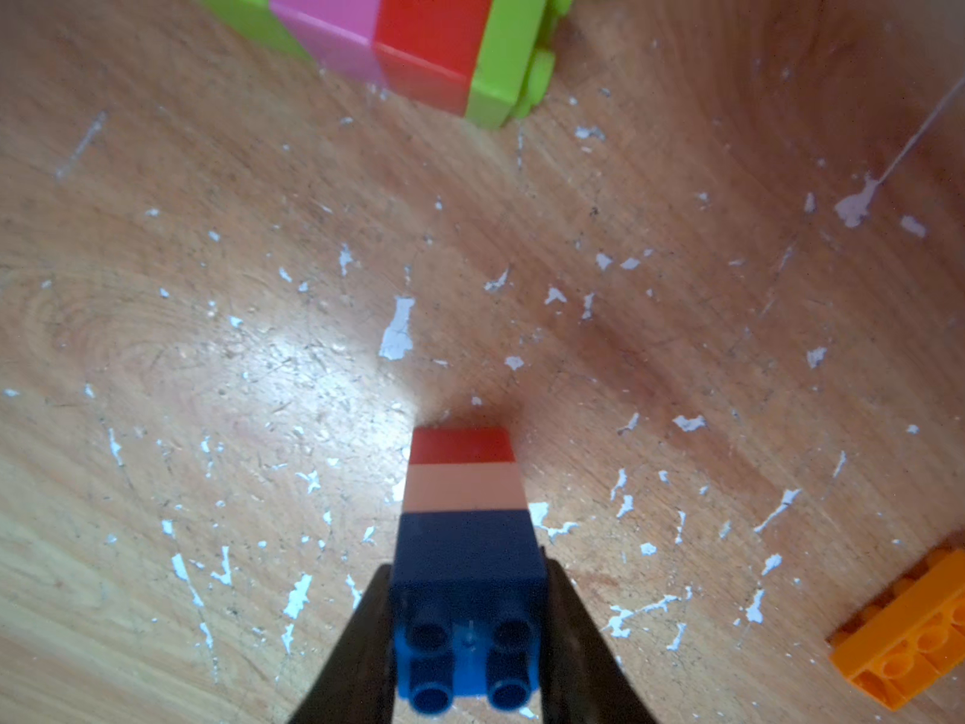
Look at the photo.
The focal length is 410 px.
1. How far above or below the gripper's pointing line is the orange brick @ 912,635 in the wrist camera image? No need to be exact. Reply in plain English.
Seen from the wrist camera, the orange brick @ 912,635 sits off the gripper axis vertically, at 0.07 meters down.
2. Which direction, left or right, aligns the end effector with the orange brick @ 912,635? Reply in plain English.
With the gripper as reference, the orange brick @ 912,635 sits to the right.
